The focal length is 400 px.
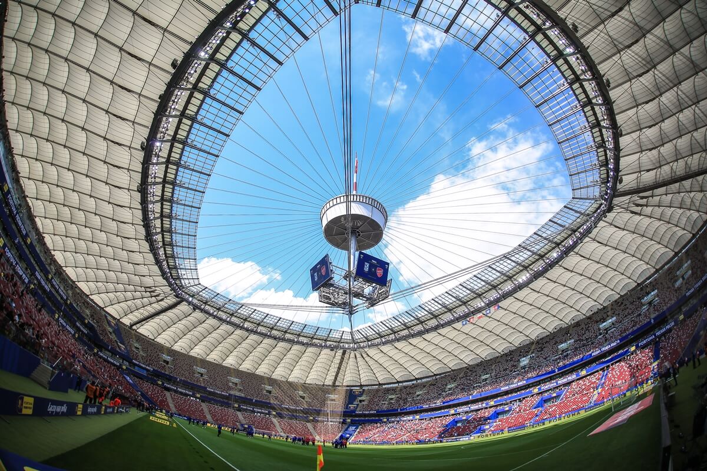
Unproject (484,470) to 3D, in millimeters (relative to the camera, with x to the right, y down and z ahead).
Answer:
(5239, 9407, 16047)

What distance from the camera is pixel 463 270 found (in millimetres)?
47250

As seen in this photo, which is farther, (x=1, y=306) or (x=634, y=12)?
(x=634, y=12)

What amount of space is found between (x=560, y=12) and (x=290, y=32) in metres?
20.1

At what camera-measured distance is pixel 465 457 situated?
23.1 metres

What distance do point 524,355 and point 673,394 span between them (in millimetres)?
52789

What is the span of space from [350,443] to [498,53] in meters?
57.3

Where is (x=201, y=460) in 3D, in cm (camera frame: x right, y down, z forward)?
(-589, 871, 1552)

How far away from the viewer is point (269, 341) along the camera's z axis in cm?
6869

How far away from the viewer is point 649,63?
28859 millimetres

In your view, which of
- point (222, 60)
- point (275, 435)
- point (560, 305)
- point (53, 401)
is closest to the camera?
point (53, 401)

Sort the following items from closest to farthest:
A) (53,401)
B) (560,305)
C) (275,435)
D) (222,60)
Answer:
1. (53,401)
2. (222,60)
3. (560,305)
4. (275,435)

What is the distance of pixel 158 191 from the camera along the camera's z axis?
39.8m

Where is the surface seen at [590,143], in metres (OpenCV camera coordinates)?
(21.87, -8.53, 37.12)

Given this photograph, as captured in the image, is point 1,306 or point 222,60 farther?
point 222,60

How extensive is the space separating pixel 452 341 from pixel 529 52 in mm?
44346

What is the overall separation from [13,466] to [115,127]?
32.5m

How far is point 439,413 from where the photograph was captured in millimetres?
64000

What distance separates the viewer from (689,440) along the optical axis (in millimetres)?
7453

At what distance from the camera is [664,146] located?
33.5 meters

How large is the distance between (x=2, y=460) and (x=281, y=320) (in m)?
60.1

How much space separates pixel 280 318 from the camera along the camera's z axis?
64.4 metres

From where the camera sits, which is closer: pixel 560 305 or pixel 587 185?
pixel 587 185
